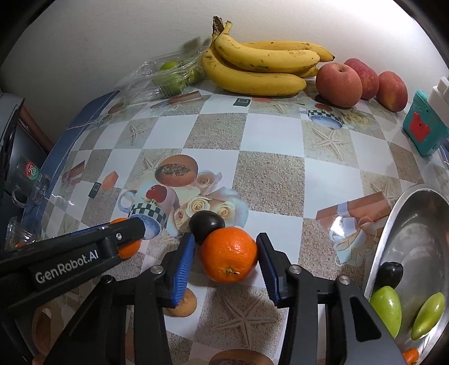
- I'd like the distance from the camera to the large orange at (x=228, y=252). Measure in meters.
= 0.100
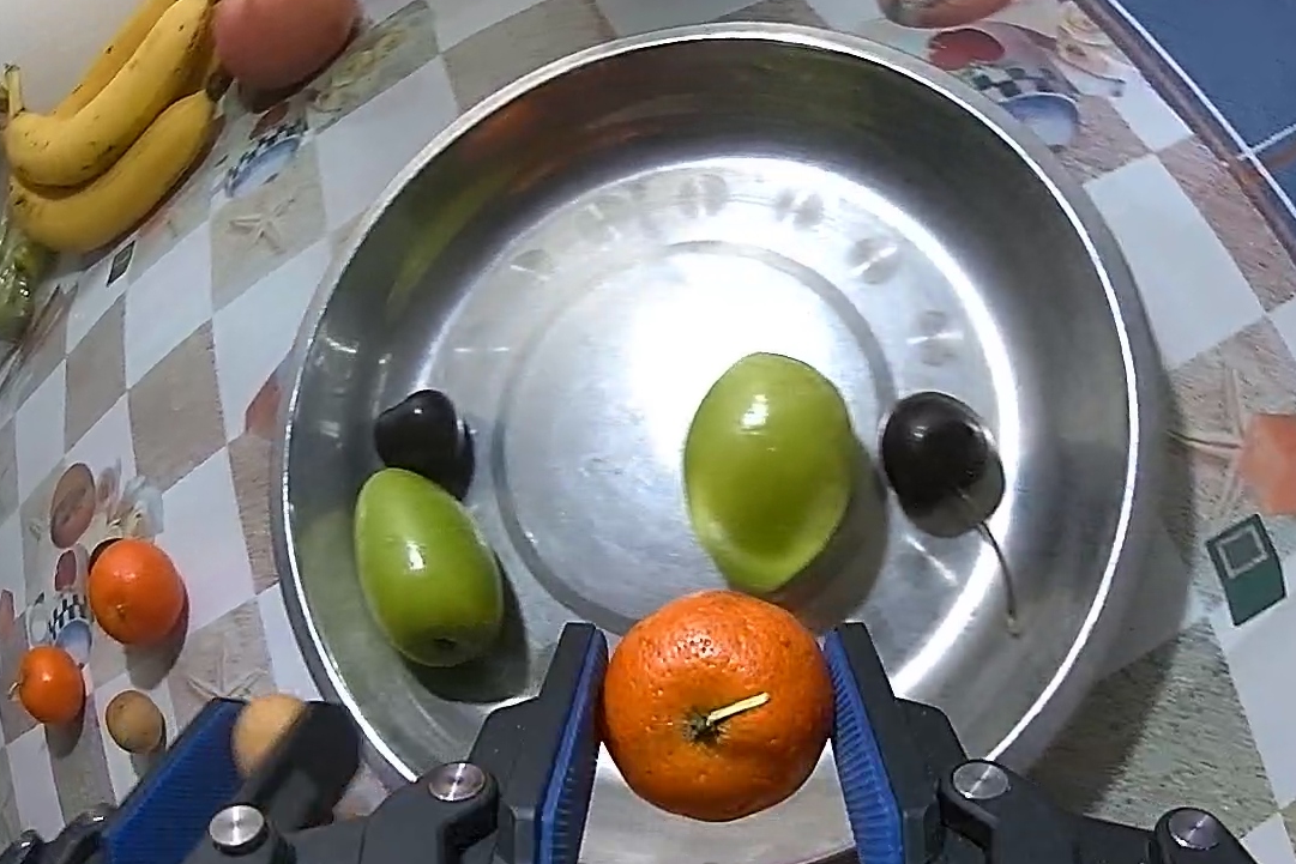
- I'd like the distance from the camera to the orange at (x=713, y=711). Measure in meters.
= 0.100
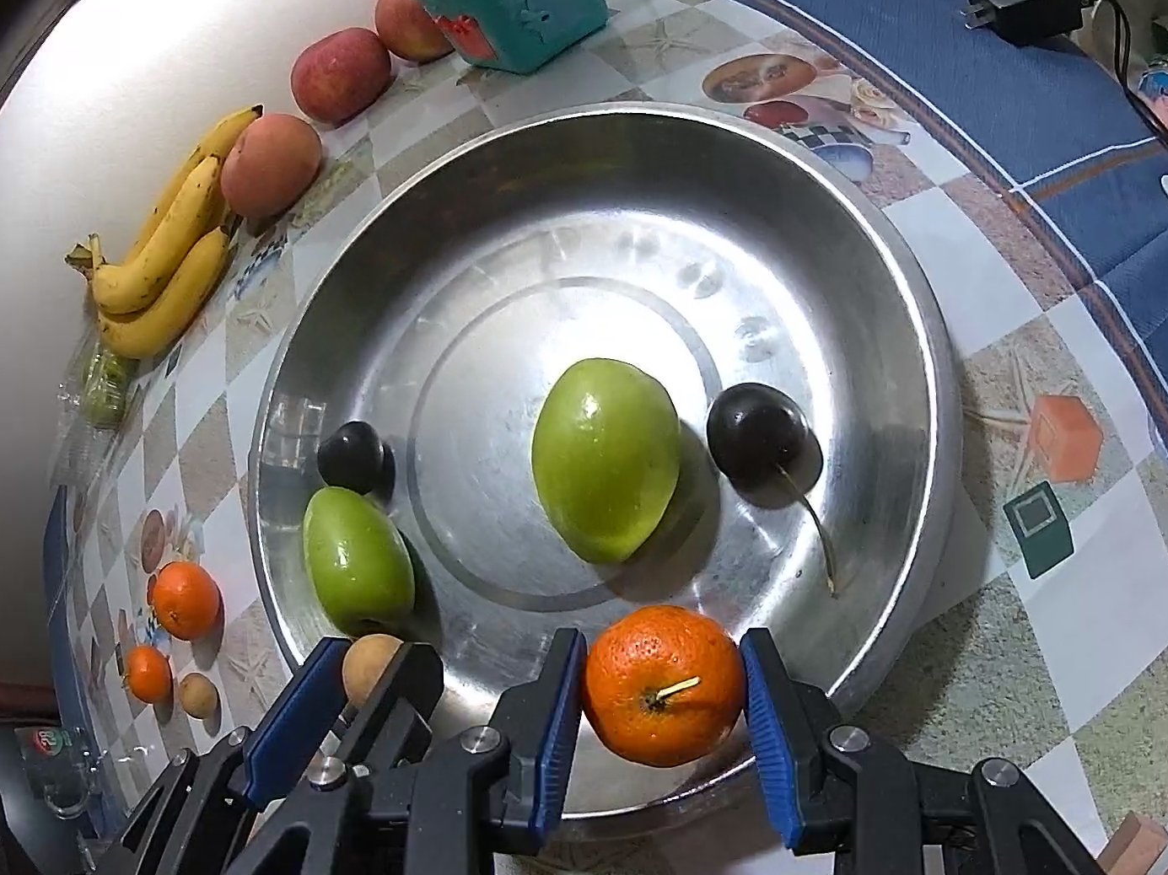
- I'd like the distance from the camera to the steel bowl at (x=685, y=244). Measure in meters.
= 0.160
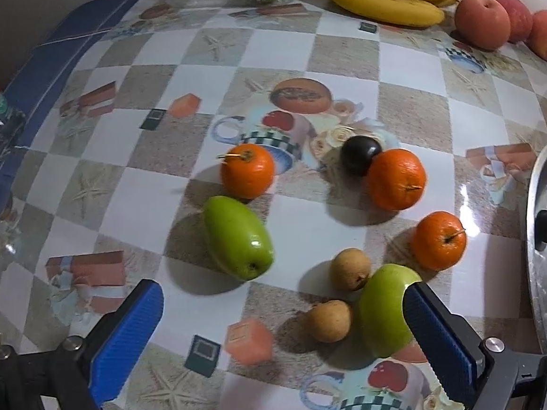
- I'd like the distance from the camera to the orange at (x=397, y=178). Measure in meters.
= 0.162
